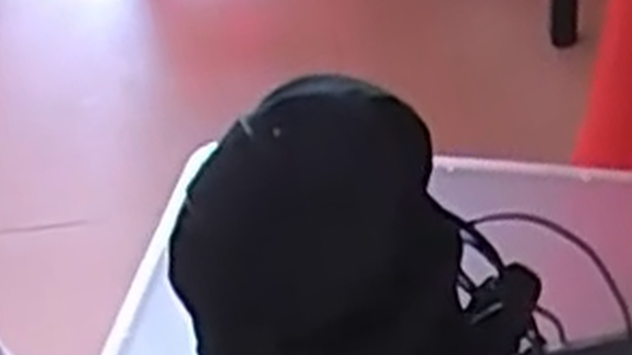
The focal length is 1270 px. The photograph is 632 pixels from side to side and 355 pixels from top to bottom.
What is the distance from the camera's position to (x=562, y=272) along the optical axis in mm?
734

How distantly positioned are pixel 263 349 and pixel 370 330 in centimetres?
5.7

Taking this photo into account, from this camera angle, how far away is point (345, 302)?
670mm

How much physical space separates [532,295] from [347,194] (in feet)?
0.44

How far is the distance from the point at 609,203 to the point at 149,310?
0.26 metres

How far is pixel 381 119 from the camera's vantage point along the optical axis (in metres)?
0.68

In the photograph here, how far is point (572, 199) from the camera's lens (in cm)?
70.5

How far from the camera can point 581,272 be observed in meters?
0.73

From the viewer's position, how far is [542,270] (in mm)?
734

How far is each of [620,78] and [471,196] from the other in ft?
1.05

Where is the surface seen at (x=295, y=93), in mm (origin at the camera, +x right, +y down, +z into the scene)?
(-10, -45, 682)

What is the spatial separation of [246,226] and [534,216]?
166mm

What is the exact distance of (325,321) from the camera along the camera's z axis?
669 millimetres

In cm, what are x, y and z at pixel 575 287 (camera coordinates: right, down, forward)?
(15.3, 6.5, 73.6)

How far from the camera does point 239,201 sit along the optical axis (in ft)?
2.24

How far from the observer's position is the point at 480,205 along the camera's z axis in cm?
71.8

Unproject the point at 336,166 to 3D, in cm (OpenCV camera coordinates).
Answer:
(1.1, -0.6, 68.5)
